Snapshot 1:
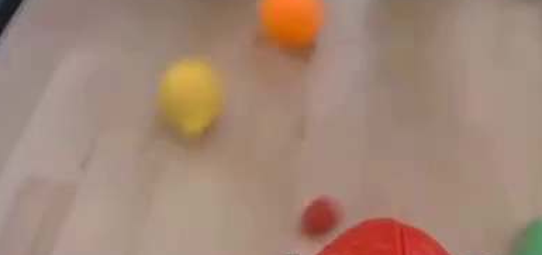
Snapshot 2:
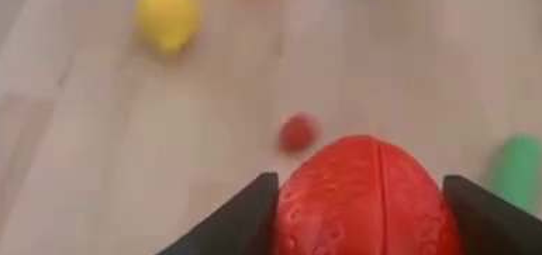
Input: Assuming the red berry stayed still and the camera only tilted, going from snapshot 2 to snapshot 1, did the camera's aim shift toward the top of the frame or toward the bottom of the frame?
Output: toward the top of the frame
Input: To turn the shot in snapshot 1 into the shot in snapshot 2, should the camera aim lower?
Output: yes
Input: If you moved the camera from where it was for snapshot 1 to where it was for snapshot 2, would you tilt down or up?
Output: down
